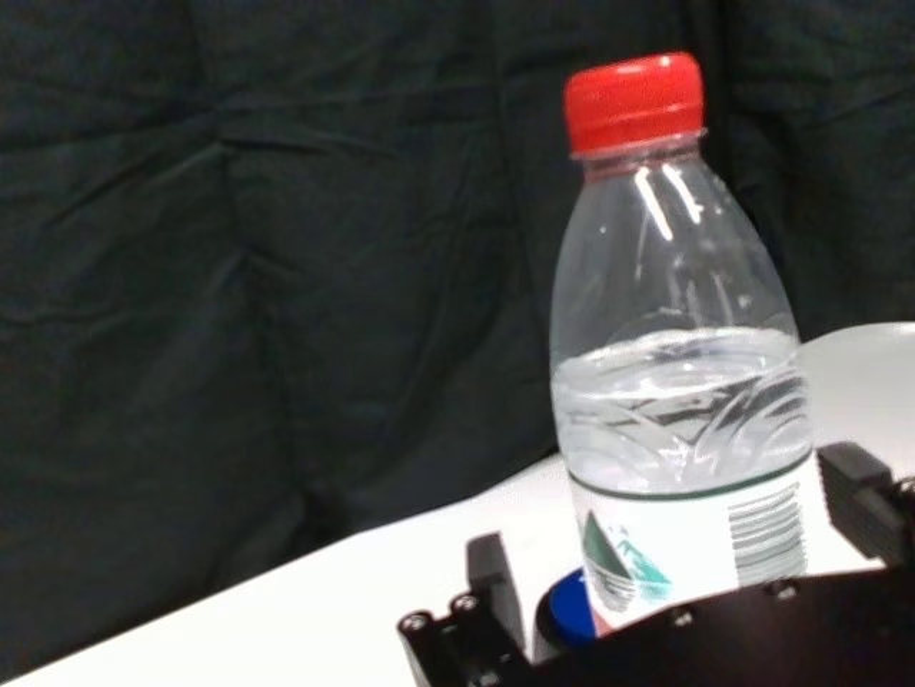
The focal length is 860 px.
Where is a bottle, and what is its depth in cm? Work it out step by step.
Location: (681, 387)
Endpoints: (551, 358), (791, 315)
Apparent size = sqrt((791 - 551)**2 + (358 - 315)**2) = 244 px
True size ~ 5.9 cm
Depth = focal length * true size / apparent size = 860 * 5.9 / 244 = 20.8 cm
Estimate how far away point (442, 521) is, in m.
0.543
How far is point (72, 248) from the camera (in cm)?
43.1
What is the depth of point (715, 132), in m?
0.680
